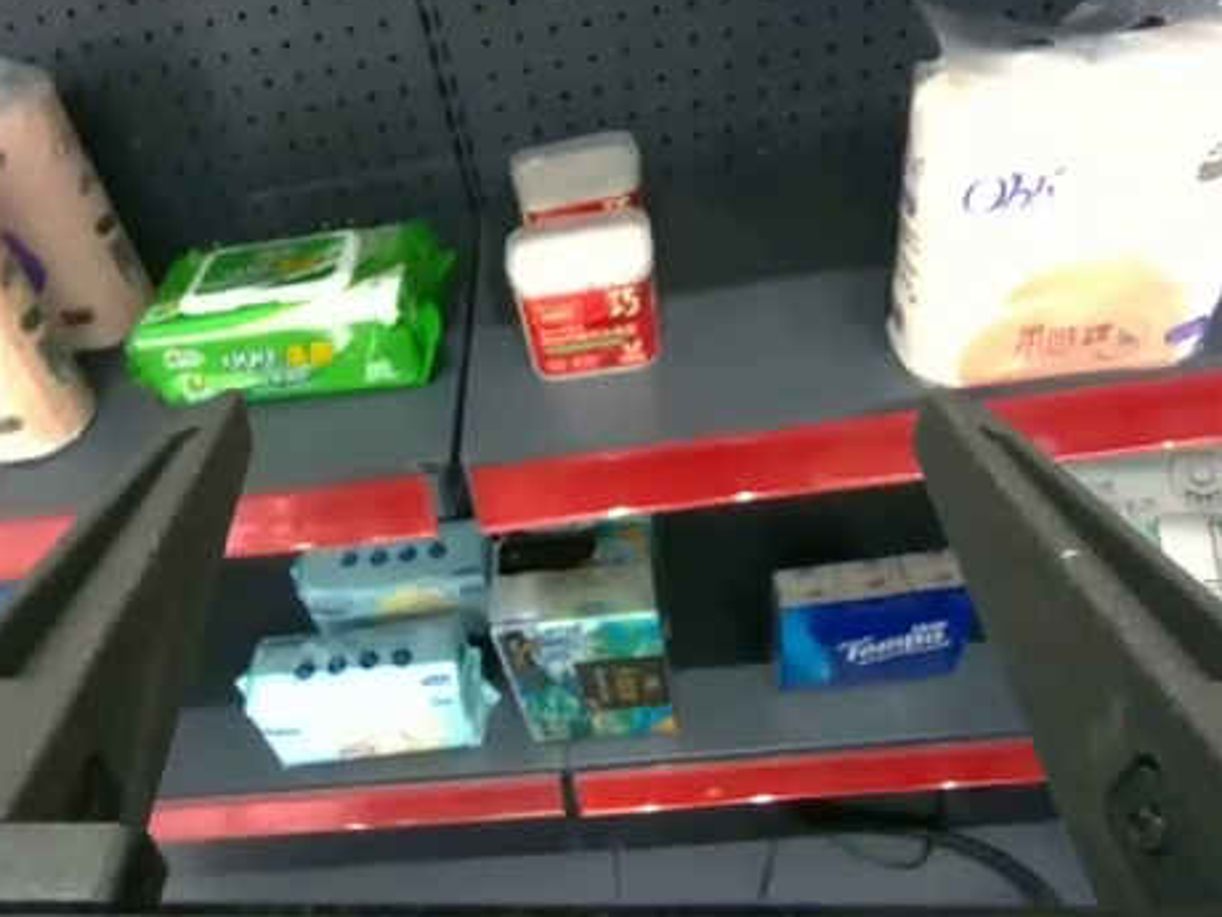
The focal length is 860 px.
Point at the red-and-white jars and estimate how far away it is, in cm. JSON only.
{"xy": [580, 299], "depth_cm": 49.3}
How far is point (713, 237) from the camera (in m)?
0.61
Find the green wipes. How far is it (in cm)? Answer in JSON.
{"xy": [298, 309], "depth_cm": 53.8}
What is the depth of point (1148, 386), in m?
0.44
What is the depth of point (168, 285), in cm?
59.4
